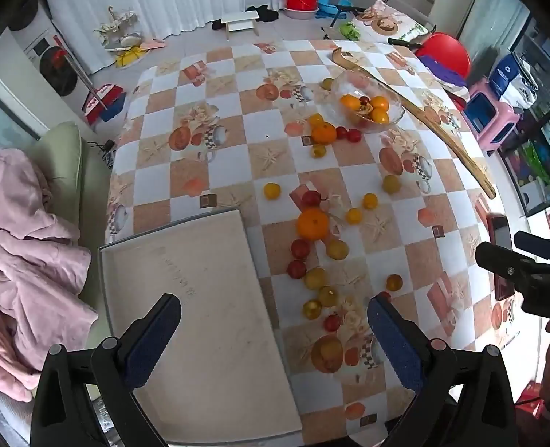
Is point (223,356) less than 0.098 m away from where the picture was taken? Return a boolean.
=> false
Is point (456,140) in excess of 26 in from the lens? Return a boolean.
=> false
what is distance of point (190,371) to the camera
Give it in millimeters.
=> 228 mm
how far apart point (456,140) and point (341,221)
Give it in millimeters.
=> 344 mm
